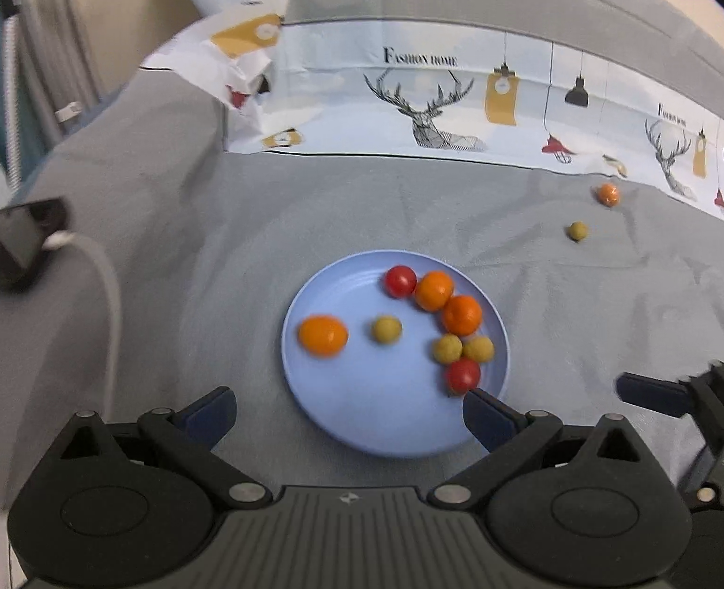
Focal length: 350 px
If I'm looking through this camera, how far away is the small yellow-green fruit near 387,330? If it isn't there, say NOT_FOUND.
0.298 m
Locate a red tomato with one point. If it isn't there, say NOT_FOUND.
400,281
For the point at 144,402 and the point at 524,99, which is farther from the camera?
the point at 524,99
Quick one: depth of the white printed sheet near 409,104? If it isn't there, say NOT_FOUND.
0.555 m
